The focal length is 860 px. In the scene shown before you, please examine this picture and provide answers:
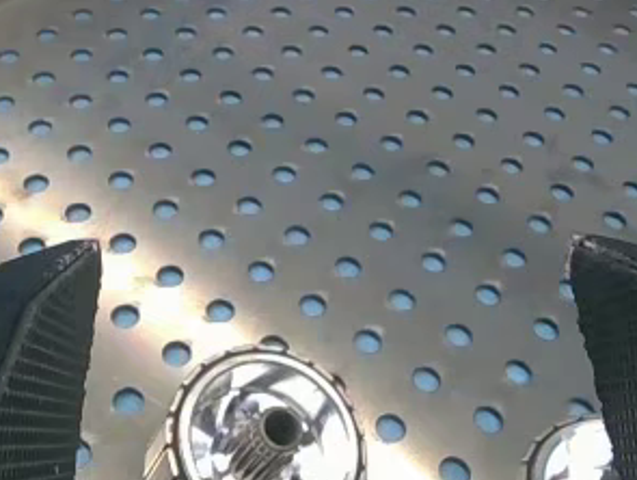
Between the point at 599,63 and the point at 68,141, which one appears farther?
the point at 599,63

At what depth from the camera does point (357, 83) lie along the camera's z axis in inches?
10.78

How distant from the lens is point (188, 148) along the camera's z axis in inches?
9.55

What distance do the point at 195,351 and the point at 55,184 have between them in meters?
0.064

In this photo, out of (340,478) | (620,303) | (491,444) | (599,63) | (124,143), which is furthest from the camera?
(599,63)

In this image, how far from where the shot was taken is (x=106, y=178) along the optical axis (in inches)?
9.07

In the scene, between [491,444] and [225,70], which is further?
[225,70]

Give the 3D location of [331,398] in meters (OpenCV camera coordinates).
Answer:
(0.002, 0.030, 0.170)

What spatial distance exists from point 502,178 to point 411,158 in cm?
2.7

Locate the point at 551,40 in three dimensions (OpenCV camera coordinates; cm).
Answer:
(8.2, -7.1, 30.5)

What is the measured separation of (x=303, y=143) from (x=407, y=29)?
0.241 ft

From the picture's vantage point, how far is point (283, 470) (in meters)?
0.160

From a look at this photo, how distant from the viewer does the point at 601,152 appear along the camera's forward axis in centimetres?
27.0

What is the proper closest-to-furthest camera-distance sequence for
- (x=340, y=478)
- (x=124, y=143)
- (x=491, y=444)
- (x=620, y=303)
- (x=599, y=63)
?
1. (x=620, y=303)
2. (x=340, y=478)
3. (x=491, y=444)
4. (x=124, y=143)
5. (x=599, y=63)

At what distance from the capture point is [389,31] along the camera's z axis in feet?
0.973

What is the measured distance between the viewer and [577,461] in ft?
0.570

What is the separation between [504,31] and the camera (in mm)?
307

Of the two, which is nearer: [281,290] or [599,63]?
[281,290]

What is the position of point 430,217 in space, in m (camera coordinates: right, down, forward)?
(0.030, -0.007, 0.240)

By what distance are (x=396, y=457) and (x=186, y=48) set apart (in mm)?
148

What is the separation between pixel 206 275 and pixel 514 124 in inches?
4.56

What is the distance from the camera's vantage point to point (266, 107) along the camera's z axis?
0.849ft

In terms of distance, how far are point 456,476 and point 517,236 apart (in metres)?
0.074
